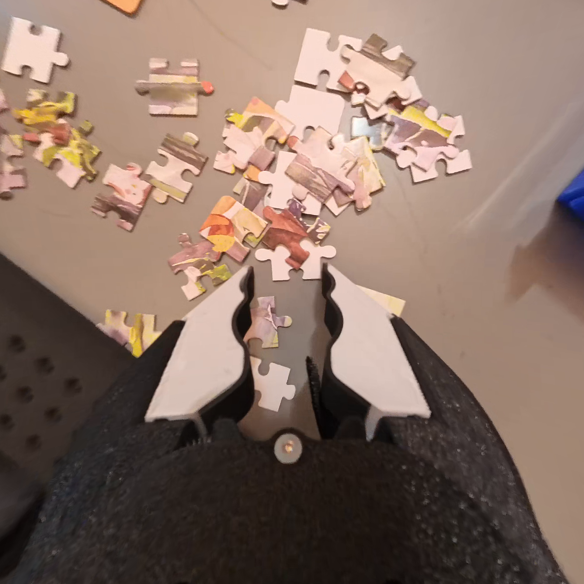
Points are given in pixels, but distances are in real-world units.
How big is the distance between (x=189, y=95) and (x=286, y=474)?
0.668ft

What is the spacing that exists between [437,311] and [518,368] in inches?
2.44

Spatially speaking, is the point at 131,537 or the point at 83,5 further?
the point at 83,5

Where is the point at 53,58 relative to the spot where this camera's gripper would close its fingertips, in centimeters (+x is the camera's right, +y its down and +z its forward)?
(-15.4, -13.7, 0.7)

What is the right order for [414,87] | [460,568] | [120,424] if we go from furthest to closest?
[414,87]
[120,424]
[460,568]

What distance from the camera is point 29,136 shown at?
0.161 meters

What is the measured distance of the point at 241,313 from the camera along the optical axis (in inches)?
3.91

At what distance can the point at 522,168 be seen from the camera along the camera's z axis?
0.148 meters

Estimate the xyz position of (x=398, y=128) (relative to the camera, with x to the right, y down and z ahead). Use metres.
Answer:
(0.065, -0.099, 0.149)

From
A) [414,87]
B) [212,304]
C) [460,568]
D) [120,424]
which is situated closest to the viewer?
[460,568]

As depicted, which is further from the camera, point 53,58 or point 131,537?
point 53,58

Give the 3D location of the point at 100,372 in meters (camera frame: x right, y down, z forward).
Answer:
(-0.119, 0.050, 0.153)

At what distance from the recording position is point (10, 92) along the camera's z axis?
6.42 inches

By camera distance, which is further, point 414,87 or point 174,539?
point 414,87

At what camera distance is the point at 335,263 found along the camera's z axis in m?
0.158

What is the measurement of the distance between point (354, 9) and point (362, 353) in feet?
0.667

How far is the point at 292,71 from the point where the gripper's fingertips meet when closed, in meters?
0.122

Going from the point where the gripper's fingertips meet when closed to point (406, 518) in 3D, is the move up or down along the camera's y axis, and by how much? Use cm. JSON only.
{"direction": "down", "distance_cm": 5.4}

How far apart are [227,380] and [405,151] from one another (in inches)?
6.45

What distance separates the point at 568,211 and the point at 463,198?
6.2cm

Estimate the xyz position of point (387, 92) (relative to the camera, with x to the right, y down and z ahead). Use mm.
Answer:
(57, -119, 146)

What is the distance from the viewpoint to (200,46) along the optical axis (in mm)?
155

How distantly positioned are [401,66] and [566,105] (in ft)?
0.326

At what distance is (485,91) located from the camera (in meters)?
0.146

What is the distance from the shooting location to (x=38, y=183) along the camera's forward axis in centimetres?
16.6

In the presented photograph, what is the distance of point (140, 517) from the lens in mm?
42

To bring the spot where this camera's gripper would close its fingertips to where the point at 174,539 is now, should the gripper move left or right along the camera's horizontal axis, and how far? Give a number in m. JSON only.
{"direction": "left", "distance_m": 0.018}
